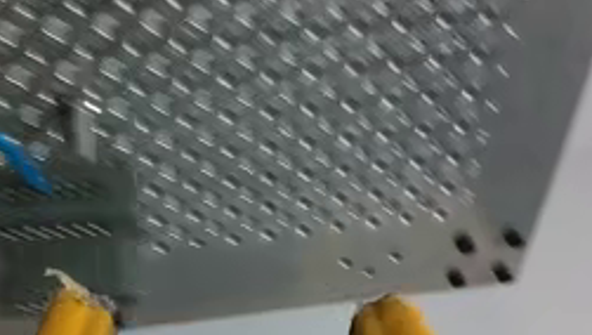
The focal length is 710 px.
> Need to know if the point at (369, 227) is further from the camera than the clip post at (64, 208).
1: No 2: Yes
2
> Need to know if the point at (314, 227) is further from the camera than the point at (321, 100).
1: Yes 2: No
1
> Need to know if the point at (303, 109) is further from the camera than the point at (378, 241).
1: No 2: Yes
1
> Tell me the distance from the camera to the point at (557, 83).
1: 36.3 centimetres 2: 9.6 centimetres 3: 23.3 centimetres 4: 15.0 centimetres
1
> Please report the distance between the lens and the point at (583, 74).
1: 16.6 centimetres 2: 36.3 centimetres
2
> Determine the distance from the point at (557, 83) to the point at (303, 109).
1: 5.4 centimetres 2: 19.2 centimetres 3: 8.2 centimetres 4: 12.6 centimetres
4
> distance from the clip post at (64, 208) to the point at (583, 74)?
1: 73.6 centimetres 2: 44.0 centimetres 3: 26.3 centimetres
3
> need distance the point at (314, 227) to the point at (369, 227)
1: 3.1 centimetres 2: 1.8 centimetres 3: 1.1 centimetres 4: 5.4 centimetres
1
